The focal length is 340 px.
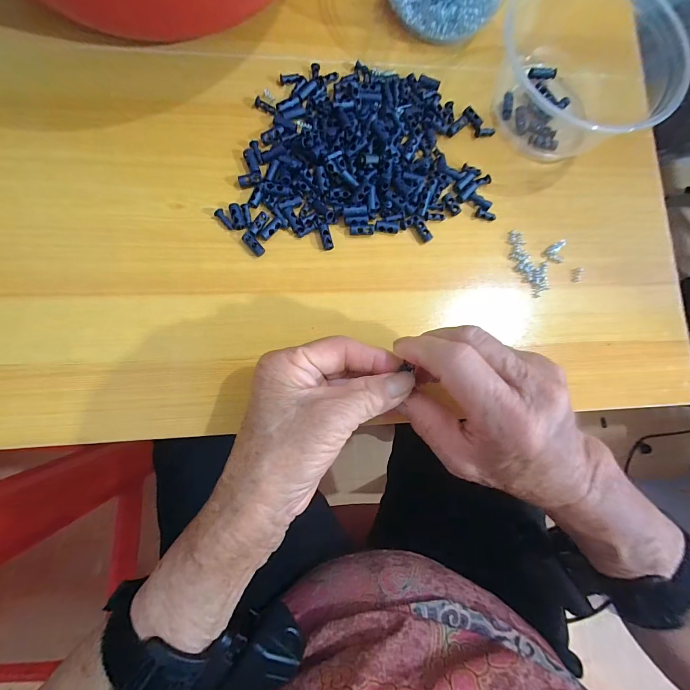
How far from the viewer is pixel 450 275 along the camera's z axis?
0.270 meters

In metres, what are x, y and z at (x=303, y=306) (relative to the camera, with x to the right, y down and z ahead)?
(-0.031, -0.029, 0.251)

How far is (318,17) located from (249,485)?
1.188ft

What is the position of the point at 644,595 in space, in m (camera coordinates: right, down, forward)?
(0.177, 0.149, 0.198)

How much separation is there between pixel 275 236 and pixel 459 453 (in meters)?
0.196

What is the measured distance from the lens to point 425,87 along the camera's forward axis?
0.921ft

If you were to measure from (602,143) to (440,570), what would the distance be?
0.394 metres

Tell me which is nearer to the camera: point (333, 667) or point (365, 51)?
point (333, 667)

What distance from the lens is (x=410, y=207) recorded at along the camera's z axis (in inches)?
10.35

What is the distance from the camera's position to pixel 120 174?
9.64 inches

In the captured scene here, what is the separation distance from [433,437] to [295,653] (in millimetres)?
146

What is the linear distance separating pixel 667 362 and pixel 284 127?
0.368 meters

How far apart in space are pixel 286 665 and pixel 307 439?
0.133 m

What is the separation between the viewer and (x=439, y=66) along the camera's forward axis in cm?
28.7

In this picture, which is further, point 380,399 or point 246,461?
point 380,399

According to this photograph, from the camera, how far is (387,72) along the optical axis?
278 mm

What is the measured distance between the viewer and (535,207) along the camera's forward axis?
0.931 ft

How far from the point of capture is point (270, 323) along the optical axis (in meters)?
0.246

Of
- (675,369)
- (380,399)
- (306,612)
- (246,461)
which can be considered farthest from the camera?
(675,369)

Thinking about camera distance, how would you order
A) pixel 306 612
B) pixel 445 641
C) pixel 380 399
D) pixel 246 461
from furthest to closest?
pixel 306 612 > pixel 445 641 > pixel 380 399 > pixel 246 461

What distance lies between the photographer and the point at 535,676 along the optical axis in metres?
0.193

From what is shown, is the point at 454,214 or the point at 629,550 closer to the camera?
the point at 629,550

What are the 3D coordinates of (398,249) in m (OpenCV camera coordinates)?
(0.042, -0.075, 0.265)
